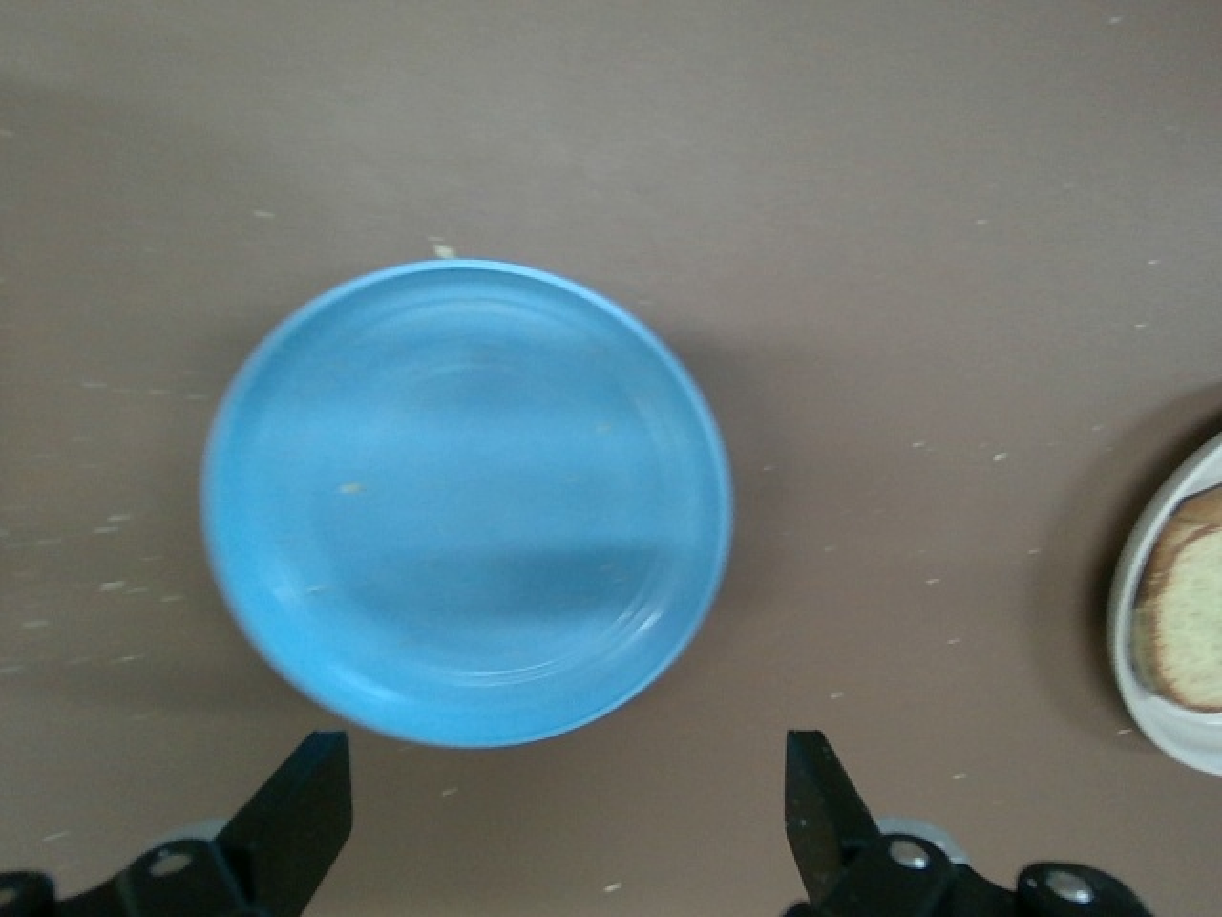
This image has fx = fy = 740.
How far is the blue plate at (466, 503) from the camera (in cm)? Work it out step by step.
Physical span ~ 20.0 cm
Edges: (201, 504), (732, 504)
Apparent span = 732 - 201 = 531 px
Distance from the camera = focal length * physical span / apparent span = 740 * 20.0 / 531 = 27.9 cm
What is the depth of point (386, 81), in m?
0.264
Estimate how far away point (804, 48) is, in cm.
27.5
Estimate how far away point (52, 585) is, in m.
0.301
